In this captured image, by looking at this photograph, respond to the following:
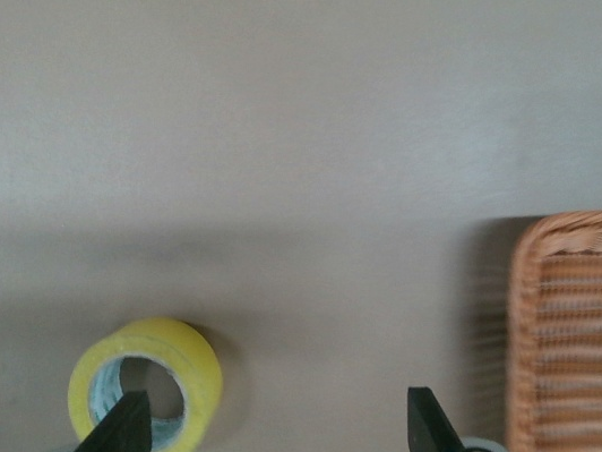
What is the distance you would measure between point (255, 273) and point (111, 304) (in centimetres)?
11.7

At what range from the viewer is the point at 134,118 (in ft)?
1.117

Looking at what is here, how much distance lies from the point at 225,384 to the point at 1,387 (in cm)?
18.2

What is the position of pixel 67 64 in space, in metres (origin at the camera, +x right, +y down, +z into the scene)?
(-0.180, -0.124, 0.340)

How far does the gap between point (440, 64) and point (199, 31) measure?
0.184m

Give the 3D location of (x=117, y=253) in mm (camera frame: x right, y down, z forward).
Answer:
(-144, 21, 345)

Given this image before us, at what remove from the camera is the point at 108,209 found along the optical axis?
1.129 ft

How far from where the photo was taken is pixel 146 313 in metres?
0.345

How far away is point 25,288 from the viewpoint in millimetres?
348

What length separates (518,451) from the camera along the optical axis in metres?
0.290

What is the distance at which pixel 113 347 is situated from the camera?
28.3 cm

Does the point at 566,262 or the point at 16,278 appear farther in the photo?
the point at 16,278

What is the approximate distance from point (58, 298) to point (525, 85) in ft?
1.303

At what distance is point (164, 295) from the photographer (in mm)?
344

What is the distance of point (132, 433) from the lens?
0.439 feet

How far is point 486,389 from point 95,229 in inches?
12.98

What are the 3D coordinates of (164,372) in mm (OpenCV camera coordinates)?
(-104, 112, 334)

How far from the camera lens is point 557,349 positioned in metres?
0.328
